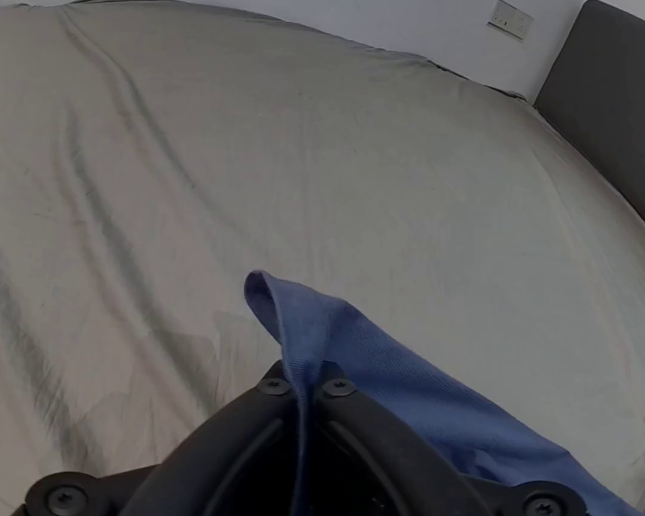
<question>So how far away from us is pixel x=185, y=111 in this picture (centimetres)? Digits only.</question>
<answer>37.6</answer>
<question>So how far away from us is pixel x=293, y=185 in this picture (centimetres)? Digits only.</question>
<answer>34.2</answer>
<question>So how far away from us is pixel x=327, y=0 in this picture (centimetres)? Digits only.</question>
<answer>76.8</answer>
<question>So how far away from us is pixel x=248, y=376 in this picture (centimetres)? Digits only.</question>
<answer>20.9</answer>
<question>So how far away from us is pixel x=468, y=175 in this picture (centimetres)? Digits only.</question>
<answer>47.8</answer>
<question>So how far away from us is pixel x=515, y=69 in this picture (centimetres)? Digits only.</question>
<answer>98.2</answer>
